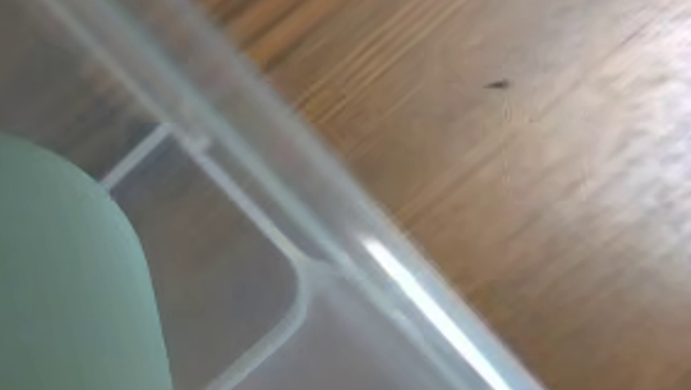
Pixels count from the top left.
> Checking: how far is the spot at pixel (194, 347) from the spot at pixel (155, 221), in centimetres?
About 4.3 centimetres
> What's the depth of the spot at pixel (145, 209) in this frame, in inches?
About 9.2 inches
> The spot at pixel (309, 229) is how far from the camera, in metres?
About 0.251 metres
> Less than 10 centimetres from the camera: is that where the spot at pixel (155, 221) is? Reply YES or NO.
NO
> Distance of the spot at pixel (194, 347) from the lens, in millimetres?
About 249 millimetres
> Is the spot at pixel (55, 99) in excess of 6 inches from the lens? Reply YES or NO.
YES
